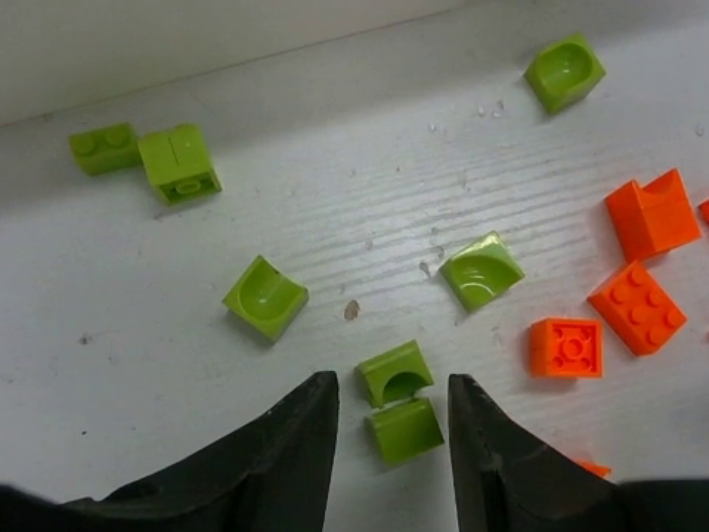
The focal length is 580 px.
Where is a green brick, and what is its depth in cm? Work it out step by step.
Location: (102, 151)
Edge pixels: (74, 157), (135, 142)
Apparent span = sqrt((135 - 74)**2 + (157 - 142)**2) = 63 px
True span ~ 1.6 cm
Depth = focal length * true span / apparent span = 580 * 1.6 / 63 = 14.7 cm
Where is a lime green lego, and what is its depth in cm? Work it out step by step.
Location: (564, 70)
Edge pixels: (535, 91), (594, 54)
Apparent span = sqrt((594 - 535)**2 + (91 - 54)**2) = 70 px
True span ~ 2.0 cm
Depth = focal length * true span / apparent span = 580 * 2.0 / 70 = 16.6 cm
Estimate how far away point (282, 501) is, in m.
0.089
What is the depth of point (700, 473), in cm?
17.4
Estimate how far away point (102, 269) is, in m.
0.154
